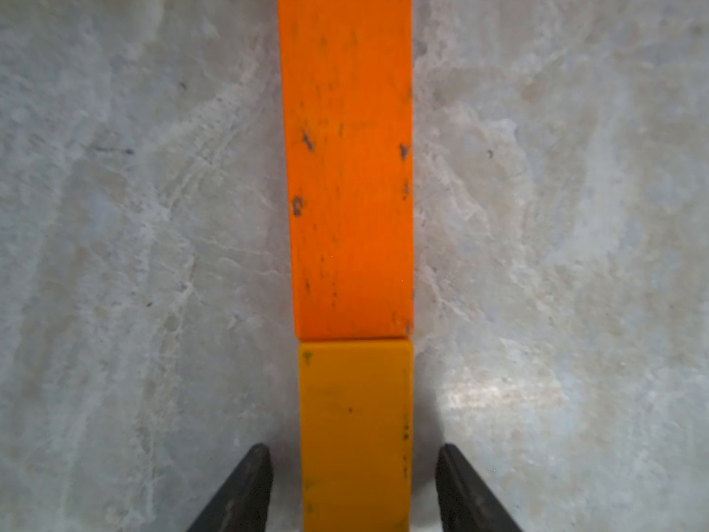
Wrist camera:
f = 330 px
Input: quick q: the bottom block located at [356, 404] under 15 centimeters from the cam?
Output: yes
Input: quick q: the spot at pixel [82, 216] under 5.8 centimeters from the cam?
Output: no
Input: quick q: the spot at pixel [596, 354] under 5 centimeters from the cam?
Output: no
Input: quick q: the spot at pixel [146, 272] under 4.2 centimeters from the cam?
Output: no
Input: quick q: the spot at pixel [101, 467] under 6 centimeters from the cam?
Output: no
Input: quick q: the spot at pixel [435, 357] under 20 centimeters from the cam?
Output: yes
